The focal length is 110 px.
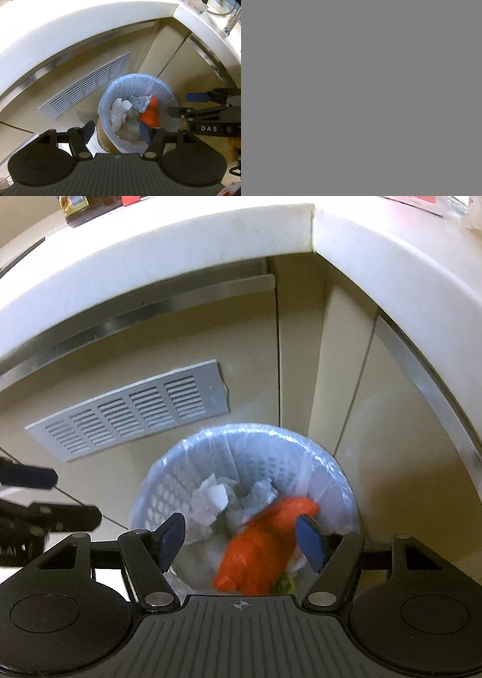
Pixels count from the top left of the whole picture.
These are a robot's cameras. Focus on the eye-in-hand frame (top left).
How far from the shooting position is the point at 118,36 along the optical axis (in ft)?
0.59

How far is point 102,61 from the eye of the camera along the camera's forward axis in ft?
0.69

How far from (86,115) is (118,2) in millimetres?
348

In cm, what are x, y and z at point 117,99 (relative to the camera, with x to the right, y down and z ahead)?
(0.1, 1.1, 35.4)

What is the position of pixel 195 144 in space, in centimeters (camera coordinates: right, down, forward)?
(5.6, 3.5, 6.1)

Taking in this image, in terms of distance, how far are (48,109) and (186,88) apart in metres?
0.36

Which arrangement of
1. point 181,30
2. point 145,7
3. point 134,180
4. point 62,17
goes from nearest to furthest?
point 134,180 → point 62,17 → point 145,7 → point 181,30

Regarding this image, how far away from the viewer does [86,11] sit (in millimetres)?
76

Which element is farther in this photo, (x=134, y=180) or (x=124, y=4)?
(x=124, y=4)

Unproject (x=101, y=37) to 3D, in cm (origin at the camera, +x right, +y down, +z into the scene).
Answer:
(-2.4, -8.6, 15.1)

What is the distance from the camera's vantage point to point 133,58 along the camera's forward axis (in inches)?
11.39

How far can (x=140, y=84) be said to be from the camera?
0.37 metres

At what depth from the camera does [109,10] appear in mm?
90

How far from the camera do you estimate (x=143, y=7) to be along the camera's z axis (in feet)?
0.37

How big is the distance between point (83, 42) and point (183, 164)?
6.45 inches

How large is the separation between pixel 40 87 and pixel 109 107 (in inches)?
8.67

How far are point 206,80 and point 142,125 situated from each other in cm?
22.7

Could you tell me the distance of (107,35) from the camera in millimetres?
157

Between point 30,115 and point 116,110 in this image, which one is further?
point 116,110

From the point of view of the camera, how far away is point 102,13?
8.8 centimetres

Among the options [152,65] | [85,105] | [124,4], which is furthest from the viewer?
[152,65]

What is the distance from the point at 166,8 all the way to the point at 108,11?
0.13 meters

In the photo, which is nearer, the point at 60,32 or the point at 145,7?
the point at 60,32
